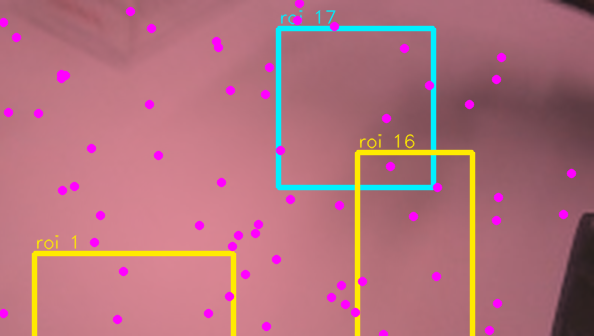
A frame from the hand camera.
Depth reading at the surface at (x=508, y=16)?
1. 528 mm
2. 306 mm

1

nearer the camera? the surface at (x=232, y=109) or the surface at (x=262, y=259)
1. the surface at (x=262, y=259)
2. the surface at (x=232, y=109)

1

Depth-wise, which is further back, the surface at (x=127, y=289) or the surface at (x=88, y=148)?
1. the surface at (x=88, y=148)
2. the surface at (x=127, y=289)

1

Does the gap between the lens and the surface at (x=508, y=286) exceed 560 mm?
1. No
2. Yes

1

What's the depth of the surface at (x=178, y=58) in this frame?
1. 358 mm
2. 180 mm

1

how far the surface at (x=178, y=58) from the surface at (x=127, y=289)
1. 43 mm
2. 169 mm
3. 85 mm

2

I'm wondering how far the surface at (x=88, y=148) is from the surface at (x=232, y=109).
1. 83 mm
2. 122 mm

1

